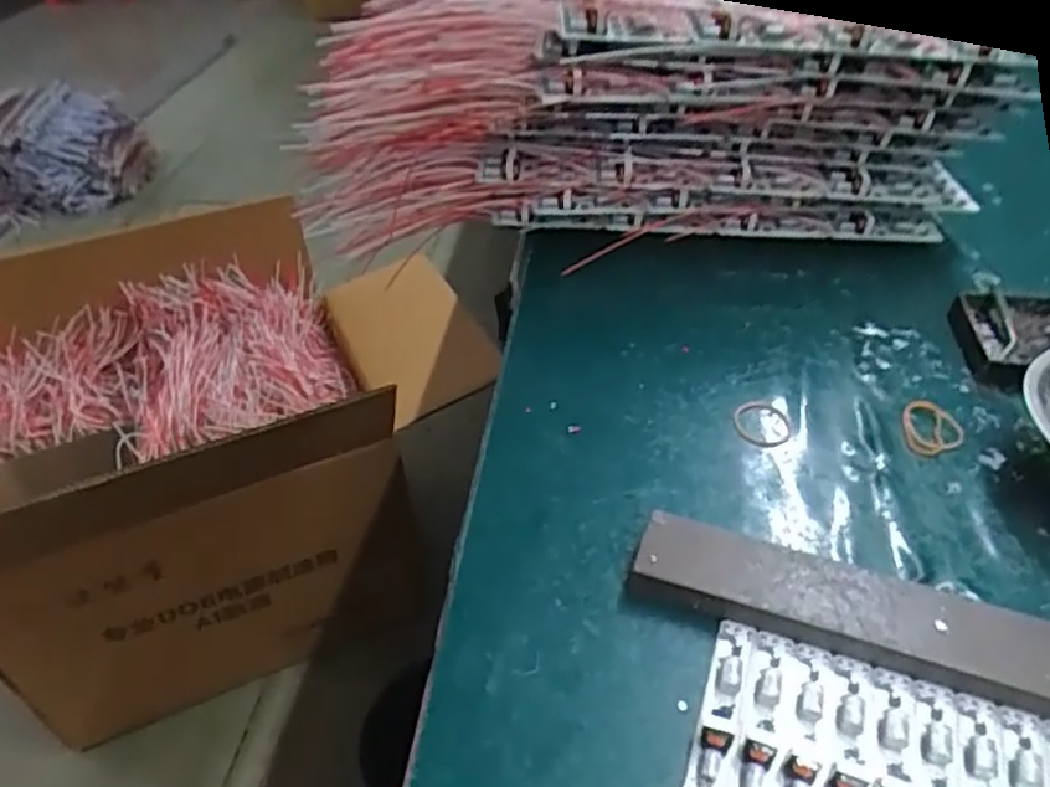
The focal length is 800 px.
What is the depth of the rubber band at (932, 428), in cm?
40.8
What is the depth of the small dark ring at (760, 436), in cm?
41.4
